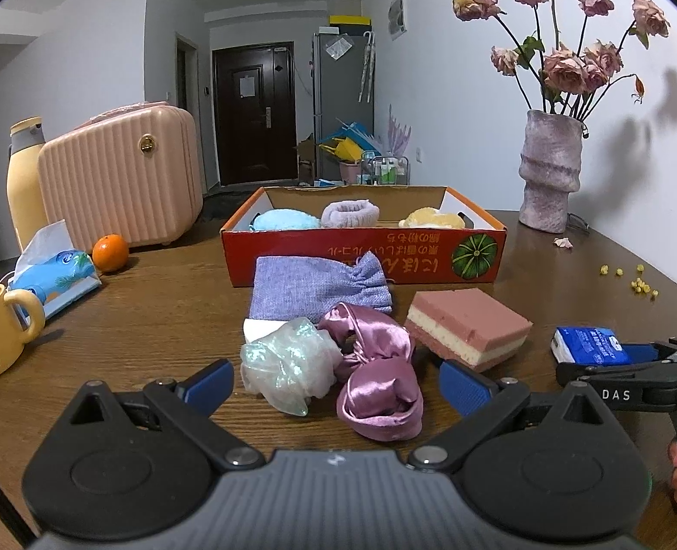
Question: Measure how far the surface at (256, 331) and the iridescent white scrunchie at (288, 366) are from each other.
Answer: Somewhere around 8.1 cm.

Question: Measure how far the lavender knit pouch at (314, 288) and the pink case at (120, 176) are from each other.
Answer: Somewhere around 39.0 cm.

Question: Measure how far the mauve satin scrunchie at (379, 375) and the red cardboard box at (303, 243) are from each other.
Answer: Somewhere around 19.7 cm.

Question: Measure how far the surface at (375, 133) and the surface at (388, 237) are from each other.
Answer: Somewhere around 274.4 cm.

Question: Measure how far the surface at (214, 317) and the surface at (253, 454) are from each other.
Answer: Somewhere around 28.0 cm.

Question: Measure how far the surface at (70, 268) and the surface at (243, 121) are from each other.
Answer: Somewhere around 457.1 cm.

